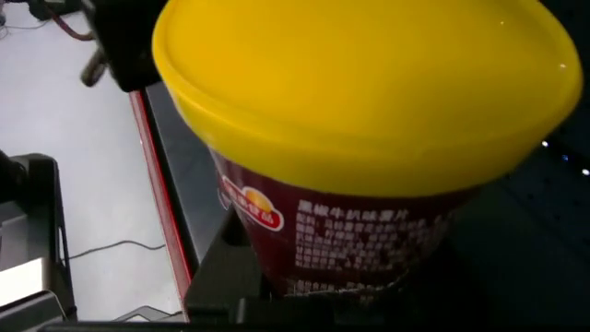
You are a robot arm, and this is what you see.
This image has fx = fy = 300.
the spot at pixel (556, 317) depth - 232 mm
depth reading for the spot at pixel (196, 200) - 303 mm
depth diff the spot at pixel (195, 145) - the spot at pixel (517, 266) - 93 mm
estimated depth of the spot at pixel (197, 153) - 339 mm
